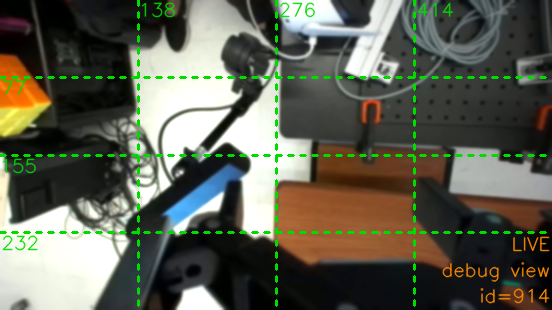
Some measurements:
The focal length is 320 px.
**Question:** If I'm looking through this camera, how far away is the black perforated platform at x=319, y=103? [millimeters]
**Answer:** around 592 mm

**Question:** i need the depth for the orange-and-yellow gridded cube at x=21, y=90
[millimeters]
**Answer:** around 1011 mm

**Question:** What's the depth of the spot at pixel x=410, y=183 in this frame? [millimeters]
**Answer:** around 1138 mm

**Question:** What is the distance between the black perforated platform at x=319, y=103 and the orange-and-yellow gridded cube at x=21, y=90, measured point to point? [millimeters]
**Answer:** around 994 mm

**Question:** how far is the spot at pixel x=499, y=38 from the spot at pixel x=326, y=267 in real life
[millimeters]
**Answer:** around 572 mm

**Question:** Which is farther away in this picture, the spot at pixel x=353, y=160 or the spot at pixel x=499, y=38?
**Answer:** the spot at pixel x=353, y=160

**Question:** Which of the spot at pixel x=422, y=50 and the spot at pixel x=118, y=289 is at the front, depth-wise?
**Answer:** the spot at pixel x=118, y=289

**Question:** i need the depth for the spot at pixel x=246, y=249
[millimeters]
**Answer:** around 93 mm

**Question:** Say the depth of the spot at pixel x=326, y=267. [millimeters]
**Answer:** around 94 mm

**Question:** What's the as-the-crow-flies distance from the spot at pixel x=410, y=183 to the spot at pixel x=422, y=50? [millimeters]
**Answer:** around 708 mm

